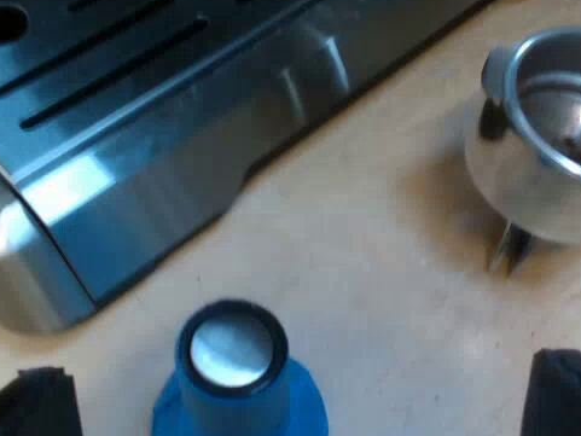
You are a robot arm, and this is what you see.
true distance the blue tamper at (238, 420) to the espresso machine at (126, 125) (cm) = 9.3
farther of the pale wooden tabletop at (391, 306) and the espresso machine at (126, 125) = pale wooden tabletop
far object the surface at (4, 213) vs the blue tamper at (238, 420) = surface at (4, 213)
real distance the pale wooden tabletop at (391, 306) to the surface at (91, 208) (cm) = 10.2
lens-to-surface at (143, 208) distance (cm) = 21.4
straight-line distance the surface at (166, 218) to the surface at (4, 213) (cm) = 4.8
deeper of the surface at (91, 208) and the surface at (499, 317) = surface at (499, 317)
